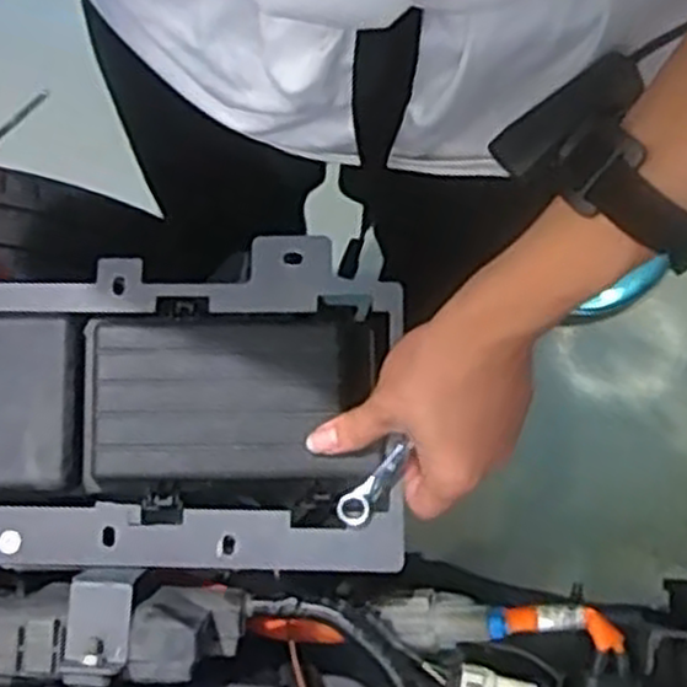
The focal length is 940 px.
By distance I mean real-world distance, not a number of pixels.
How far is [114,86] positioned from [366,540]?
14.55 inches

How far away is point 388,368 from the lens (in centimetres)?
46.2

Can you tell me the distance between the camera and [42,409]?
1.606 feet

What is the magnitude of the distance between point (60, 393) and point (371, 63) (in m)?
0.236

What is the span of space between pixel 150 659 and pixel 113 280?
0.659 feet

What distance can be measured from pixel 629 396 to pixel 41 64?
0.977 meters

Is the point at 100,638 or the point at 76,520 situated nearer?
the point at 100,638

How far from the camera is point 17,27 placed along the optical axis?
565 mm

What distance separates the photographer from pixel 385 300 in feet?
1.670

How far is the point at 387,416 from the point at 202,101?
0.643ft

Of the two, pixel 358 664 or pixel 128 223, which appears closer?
pixel 358 664

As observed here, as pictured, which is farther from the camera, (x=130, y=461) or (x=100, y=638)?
(x=130, y=461)

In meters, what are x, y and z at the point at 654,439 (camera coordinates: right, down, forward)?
(0.425, 0.131, 1.320)

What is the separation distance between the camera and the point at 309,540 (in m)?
0.497

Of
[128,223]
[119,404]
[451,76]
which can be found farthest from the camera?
[128,223]

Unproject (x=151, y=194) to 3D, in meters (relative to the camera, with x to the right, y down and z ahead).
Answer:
(-0.155, -0.120, 0.744)

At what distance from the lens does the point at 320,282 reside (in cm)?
51.3

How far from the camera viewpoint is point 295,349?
516mm

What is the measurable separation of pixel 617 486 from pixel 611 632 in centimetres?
81.3

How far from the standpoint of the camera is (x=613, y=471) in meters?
1.304

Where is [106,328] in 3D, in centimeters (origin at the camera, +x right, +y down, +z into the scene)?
(-13.0, -0.8, 50.5)

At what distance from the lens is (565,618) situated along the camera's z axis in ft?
1.732

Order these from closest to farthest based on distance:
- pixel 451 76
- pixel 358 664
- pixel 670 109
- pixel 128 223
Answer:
pixel 670 109 → pixel 451 76 → pixel 358 664 → pixel 128 223
